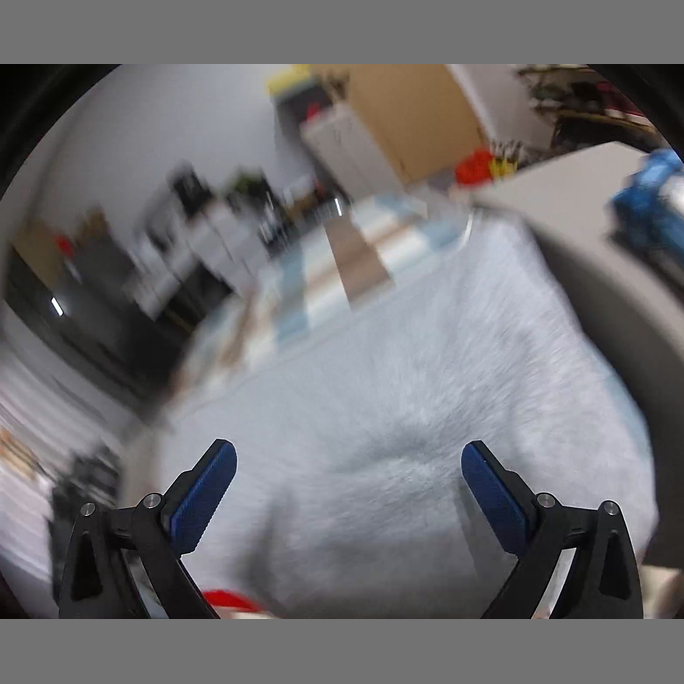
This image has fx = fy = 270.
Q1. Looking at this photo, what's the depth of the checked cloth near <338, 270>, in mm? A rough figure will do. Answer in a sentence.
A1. The estimated depth of the checked cloth near <338, 270> from the camera is 455 millimetres.

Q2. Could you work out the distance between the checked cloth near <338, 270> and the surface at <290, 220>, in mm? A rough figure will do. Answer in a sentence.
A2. A string stretched from the checked cloth near <338, 270> to the surface at <290, 220> would measure 907 millimetres.

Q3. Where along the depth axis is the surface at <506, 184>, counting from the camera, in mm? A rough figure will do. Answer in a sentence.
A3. In this image, the depth of the surface at <506, 184> is roughly 248 millimetres.

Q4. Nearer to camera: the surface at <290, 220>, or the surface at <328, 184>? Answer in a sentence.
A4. Out of the surface at <290, 220> and the surface at <328, 184>, closest to the camera is the surface at <290, 220>.

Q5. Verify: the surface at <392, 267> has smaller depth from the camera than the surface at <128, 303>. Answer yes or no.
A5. yes

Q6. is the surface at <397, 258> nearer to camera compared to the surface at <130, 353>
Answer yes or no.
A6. yes

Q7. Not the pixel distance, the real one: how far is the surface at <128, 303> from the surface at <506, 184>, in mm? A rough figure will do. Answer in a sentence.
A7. From the surface at <128, 303> to the surface at <506, 184> it is 2121 millimetres.

